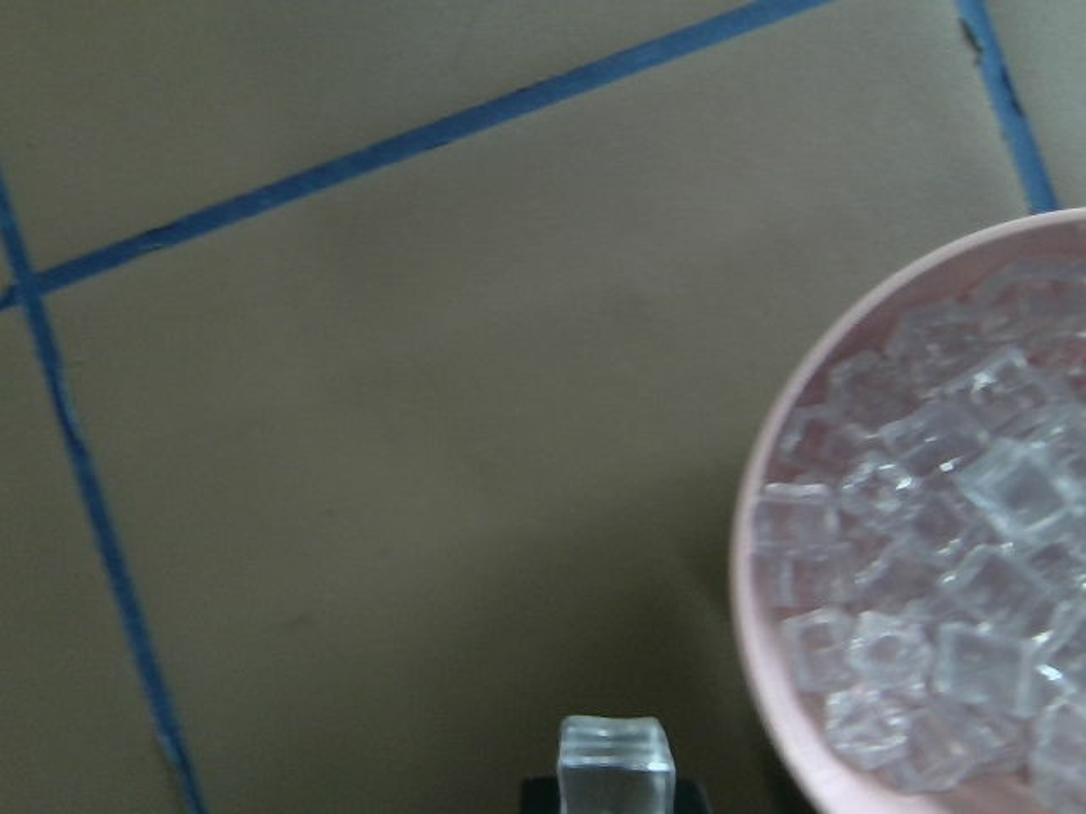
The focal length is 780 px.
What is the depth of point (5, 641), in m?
0.34
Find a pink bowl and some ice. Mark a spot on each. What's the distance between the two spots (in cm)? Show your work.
Pink bowl: at (835, 787), depth ≈ 22.9 cm
Ice: at (616, 767), depth ≈ 13.9 cm
Offset in the image plane ≈ 8.7 cm
Depth offset = 22.9 - 13.9 = 9.0 cm
Distance = sqrt(offset in the image plane^2 + depth offset^2) = sqrt(8.7^2 + 9.0^2) = 12.5 cm
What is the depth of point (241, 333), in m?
0.33
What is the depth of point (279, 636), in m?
0.33
